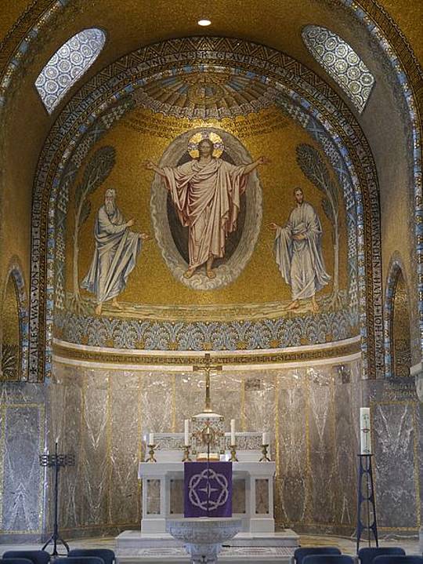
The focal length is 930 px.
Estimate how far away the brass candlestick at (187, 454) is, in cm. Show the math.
Endpoints: (185, 444), (186, 462)
Real span ≈ 35.8 cm
Span in pixels = √((186 − 185)² + (462 − 444)²) = 18 px
Distance = focal length × real span ÷ span in pixels = 930 × 35.8 ÷ 18 = 1849.7 cm
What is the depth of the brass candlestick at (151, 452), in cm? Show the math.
Endpoints: (151, 444), (151, 462)
Real span ≈ 35.9 cm
Span in pixels = 462 − 444 = 18 px
Distance = focal length × real span ÷ span in pixels = 930 × 35.9 ÷ 18 = 1854.8 cm
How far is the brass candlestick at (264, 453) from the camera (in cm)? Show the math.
Endpoints: (264, 444), (264, 461)
Real span ≈ 34.8 cm
Span in pixels = 461 − 444 = 17 px
Distance = focal length × real span ÷ span in pixels = 930 × 34.8 ÷ 17 = 1903.8 cm
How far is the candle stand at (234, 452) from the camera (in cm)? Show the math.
Endpoints: (231, 445), (233, 462)
Real span ≈ 34.6 cm
Span in pixels = √((233 − 231)² + (462 − 445)²) = 17 px
Distance = focal length × real span ÷ span in pixels = 930 × 34.6 ÷ 17 = 1892.8 cm
